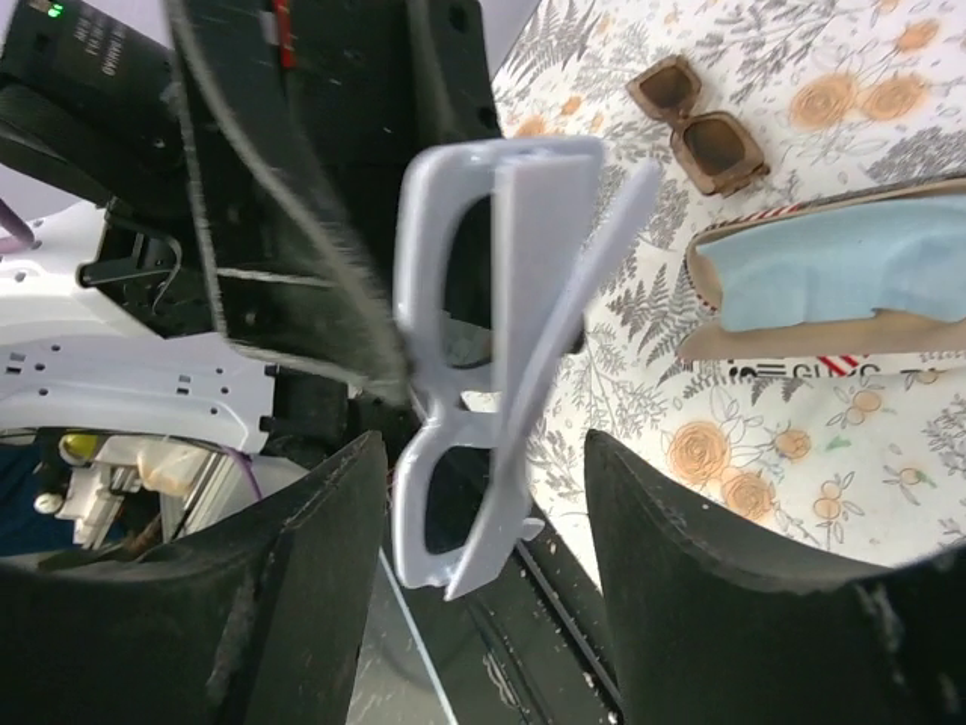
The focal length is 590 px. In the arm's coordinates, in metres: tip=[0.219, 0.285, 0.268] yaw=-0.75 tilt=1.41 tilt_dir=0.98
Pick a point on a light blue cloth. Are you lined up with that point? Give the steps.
Light blue cloth: at (850, 263)
Spot straight below the gripper: (486, 447)
Offset right in the image: about 0.060 m
Offset up in the image: about 0.146 m
Image right, in the arm's axes = (cos(yaw), sin(yaw)) = (cos(-0.75), sin(-0.75)) = (0.732, -0.682)
Image up, in the arm's axes = (-sin(yaw), cos(yaw)) = (0.682, 0.732)
Move = offset right * image right + offset up * image up = 0.060 * (0.732, -0.682) + 0.146 * (0.682, 0.732) = (0.143, 0.066) m
Goal = tip + move = (0.219, 0.285) + (0.143, 0.066) = (0.362, 0.351) m
Distance to move = sqrt(0.143^2 + 0.066^2) = 0.157 m
Lined up (within 0.02 m)? 0.157 >= 0.02, so no
